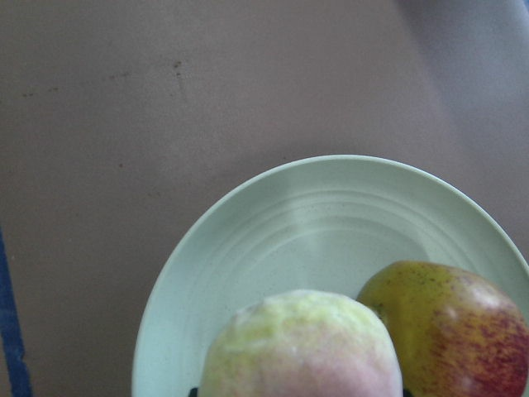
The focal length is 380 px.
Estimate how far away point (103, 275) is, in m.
0.216
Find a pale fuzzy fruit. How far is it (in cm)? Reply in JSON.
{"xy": [302, 346], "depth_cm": 13.0}
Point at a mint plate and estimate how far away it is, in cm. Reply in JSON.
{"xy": [249, 273], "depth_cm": 21.8}
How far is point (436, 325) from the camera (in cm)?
16.0
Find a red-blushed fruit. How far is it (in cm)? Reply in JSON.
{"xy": [455, 330], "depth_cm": 15.7}
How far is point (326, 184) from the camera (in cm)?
22.7
